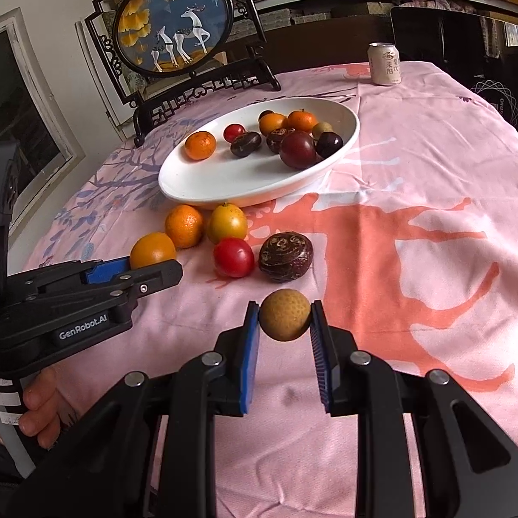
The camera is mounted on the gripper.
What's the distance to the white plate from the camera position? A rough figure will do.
11 inches
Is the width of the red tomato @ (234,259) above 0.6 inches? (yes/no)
yes
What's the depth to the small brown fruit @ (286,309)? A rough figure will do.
4 inches
